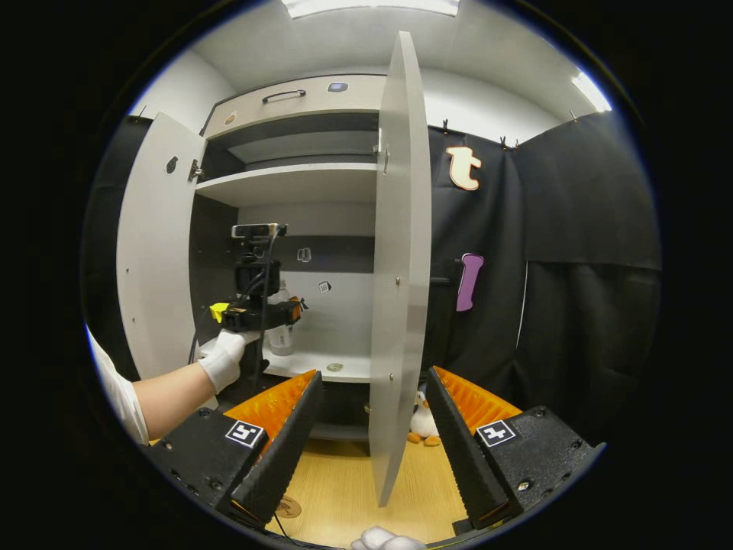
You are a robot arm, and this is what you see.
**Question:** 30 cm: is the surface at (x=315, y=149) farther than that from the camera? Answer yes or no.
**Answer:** Yes.

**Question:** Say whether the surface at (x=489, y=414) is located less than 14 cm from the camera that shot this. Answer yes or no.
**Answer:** Yes.

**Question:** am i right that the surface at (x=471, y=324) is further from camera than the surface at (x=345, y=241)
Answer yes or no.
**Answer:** Yes.

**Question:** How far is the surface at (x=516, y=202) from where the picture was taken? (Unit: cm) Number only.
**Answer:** 91.4

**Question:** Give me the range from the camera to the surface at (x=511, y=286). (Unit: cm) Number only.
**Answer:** 94.8

